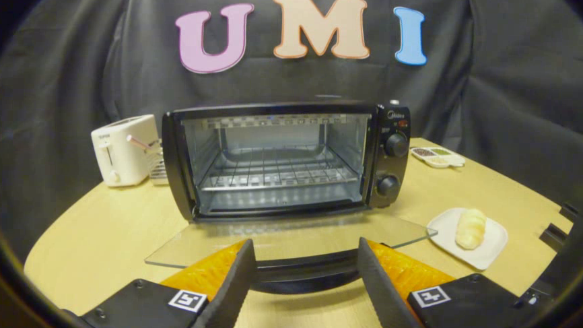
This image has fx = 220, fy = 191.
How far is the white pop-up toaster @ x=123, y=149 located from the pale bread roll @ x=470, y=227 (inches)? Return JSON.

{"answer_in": 26.7}

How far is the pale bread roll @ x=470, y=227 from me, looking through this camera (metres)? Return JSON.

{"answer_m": 0.233}

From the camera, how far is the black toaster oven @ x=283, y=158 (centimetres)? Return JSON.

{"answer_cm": 46.4}

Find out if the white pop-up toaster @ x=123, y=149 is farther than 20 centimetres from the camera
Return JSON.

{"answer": true}

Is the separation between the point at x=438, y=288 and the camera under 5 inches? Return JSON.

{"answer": true}

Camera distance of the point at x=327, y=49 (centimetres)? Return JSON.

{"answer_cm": 64.6}

